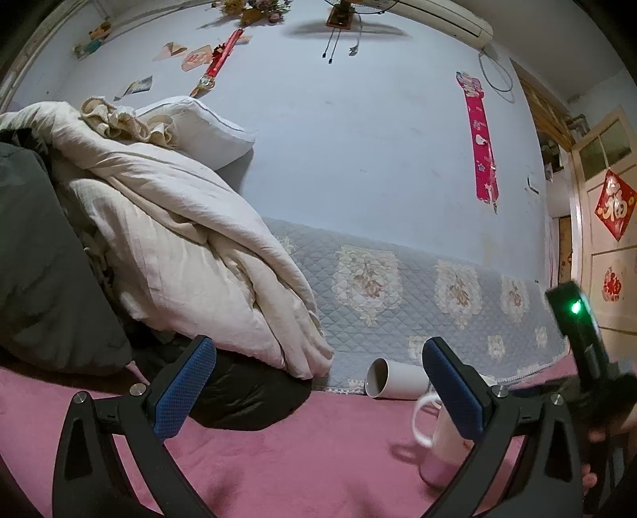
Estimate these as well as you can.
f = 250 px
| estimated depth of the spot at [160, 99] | 0.69 m |
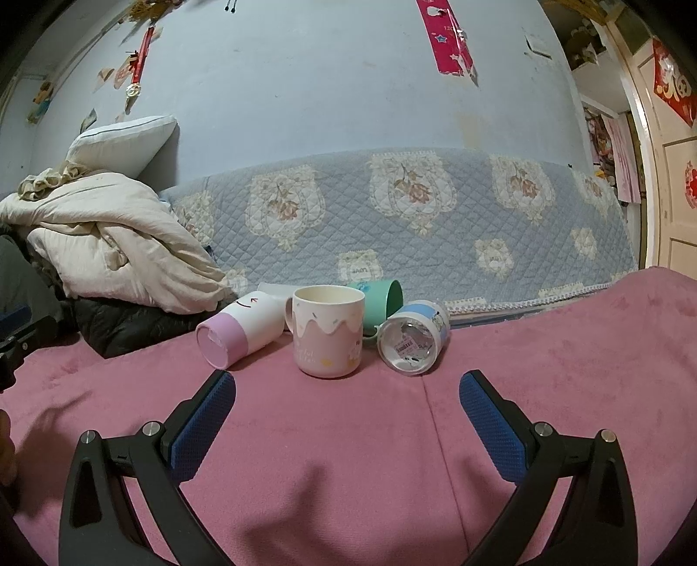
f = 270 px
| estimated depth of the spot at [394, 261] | 0.53 m |
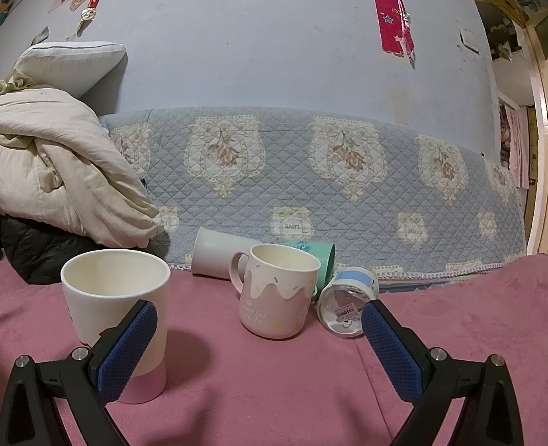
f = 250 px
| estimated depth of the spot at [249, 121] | 0.55 m |
